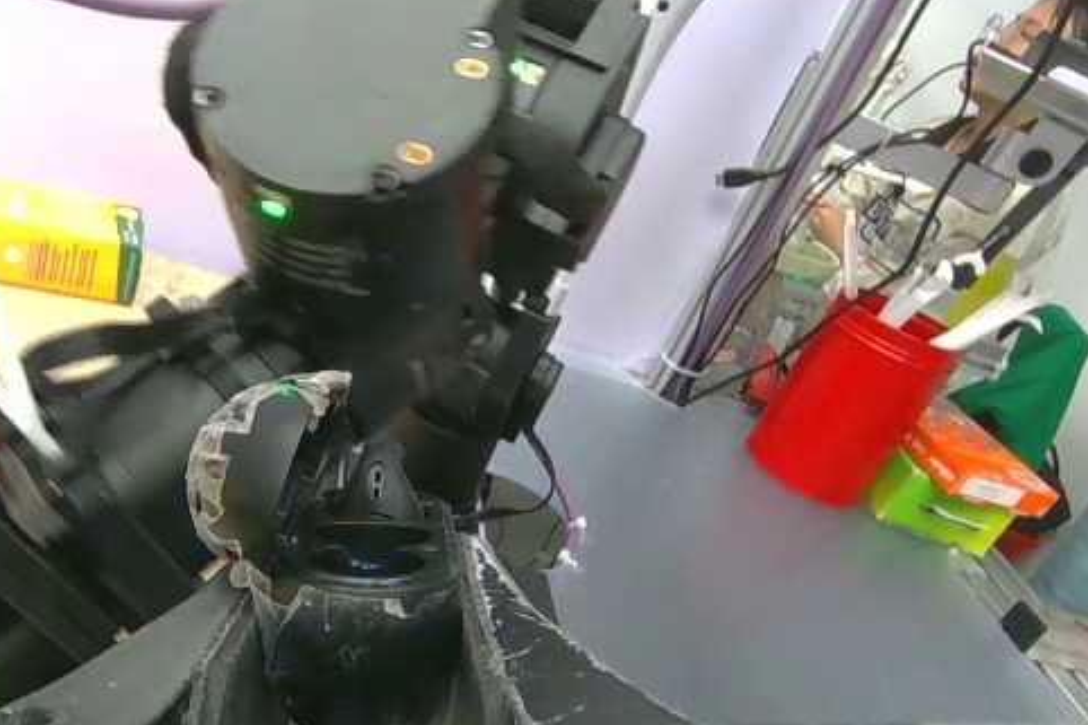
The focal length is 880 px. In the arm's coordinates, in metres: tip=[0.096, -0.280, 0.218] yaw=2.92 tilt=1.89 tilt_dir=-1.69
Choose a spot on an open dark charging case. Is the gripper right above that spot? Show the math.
Open dark charging case: at (357, 561)
Going straight down, the gripper lands: below the picture
Offset right in the picture ~ -0.007 m
Offset up in the picture ~ -0.028 m (measured parallel to the ground, though from here the point appears above the landing spot)
Picture right, in the arm's axes = (cos(yaw), sin(yaw)) = (cos(2.92), sin(2.92)) = (-0.976, 0.220)
Picture up, in the arm's axes = (-sin(yaw), cos(yaw)) = (-0.220, -0.976)
Move = offset right * picture right + offset up * picture up = -0.007 * (-0.976, 0.220) + (-0.028) * (-0.220, -0.976) = (0.013, 0.026) m
New position = tip + move = (0.096, -0.280) + (0.013, 0.026) = (0.109, -0.254) m
Distance to move = sqrt(0.013**2 + 0.026**2) = 0.029 m
Lined up (within 0.02 m)? 0.029 >= 0.02, so no
